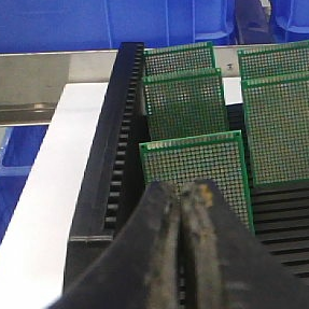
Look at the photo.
Please report the distance between the lens and the point at column 194, row 31. The camera sees the point at column 194, row 31 at a depth of 57.0 centimeters.
Estimate the distance that separates the point at column 17, row 26 and the point at column 42, row 281. A string stretched from the point at column 17, row 26 to the point at column 42, row 281 would measure 31.5 centimeters.
Compared with the point at column 219, row 236, is the point at column 42, row 281 closer to the camera? True or false? false
